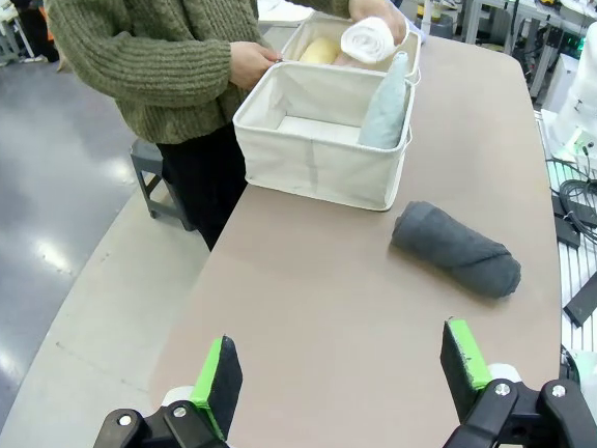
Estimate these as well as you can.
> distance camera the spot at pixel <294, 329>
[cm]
around 52.9 centimetres
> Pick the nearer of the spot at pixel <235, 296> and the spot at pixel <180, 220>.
the spot at pixel <235, 296>
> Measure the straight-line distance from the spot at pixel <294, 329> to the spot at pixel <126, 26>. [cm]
around 56.6 centimetres
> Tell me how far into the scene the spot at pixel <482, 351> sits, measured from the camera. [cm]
around 48.8 centimetres
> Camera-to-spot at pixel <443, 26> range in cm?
around 229.5 centimetres
